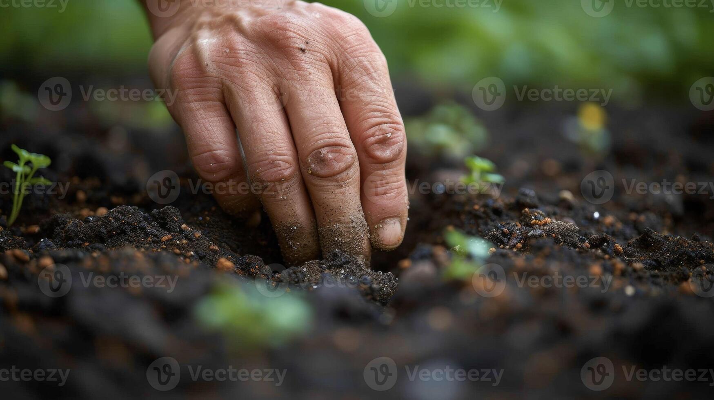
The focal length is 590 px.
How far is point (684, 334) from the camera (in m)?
0.20
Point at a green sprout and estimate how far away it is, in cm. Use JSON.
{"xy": [252, 316], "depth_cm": 18.3}
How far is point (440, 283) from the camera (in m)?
0.21
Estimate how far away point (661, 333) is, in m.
0.20
